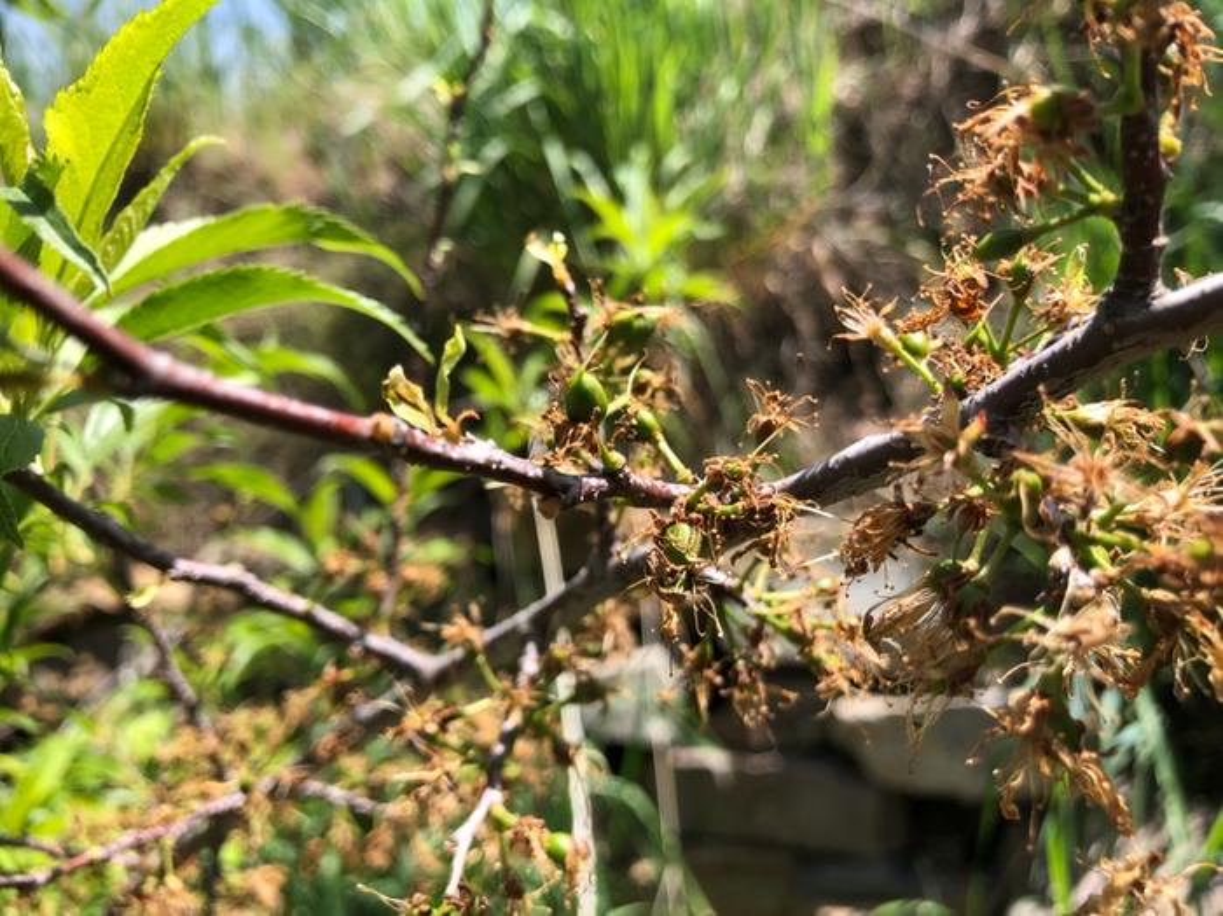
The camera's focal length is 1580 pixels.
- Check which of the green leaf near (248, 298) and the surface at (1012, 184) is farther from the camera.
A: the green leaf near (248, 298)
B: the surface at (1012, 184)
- A
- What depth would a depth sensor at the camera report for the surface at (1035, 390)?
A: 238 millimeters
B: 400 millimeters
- B
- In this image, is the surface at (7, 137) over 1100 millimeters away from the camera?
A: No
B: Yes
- A
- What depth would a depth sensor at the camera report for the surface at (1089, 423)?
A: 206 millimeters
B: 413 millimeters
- B
